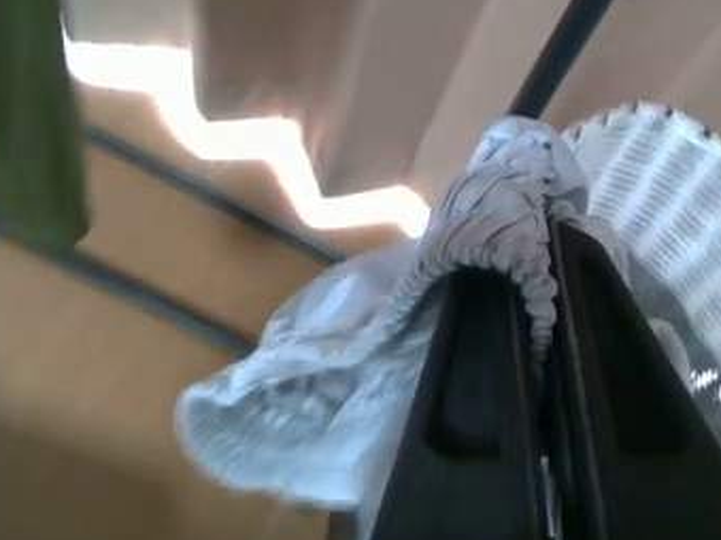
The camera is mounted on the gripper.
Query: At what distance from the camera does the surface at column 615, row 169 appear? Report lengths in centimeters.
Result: 61.7 centimeters
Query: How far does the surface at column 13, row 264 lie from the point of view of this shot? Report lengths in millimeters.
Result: 802 millimeters
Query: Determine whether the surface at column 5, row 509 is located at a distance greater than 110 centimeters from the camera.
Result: nope
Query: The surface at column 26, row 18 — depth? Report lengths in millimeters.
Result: 414 millimeters
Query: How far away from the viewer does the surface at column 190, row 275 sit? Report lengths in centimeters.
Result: 82.6 centimeters
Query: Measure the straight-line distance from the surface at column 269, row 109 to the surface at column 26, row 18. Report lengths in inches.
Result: 19.5 inches
